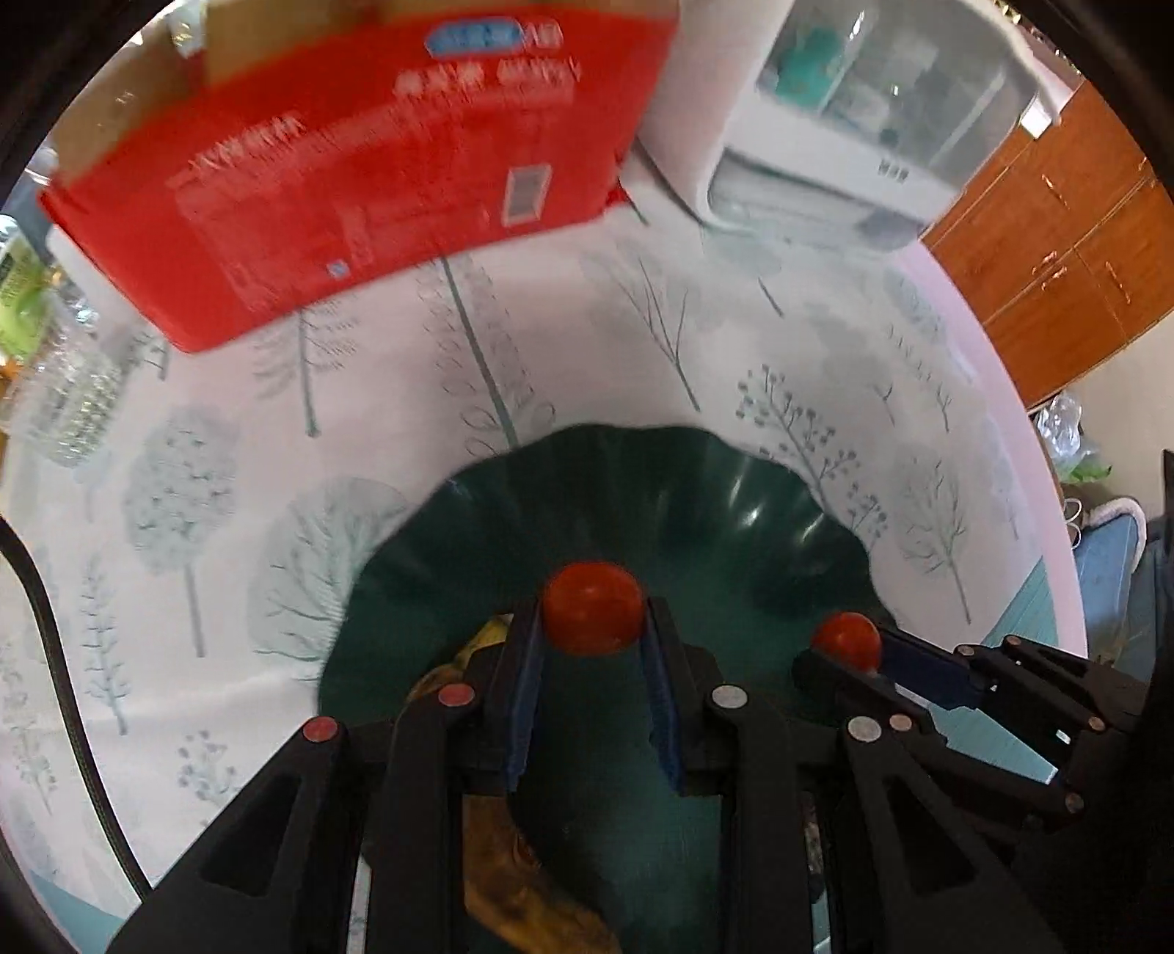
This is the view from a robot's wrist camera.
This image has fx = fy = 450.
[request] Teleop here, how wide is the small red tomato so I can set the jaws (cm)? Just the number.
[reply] 2.6
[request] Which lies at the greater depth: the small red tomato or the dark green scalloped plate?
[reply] dark green scalloped plate
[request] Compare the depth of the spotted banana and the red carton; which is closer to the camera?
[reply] spotted banana
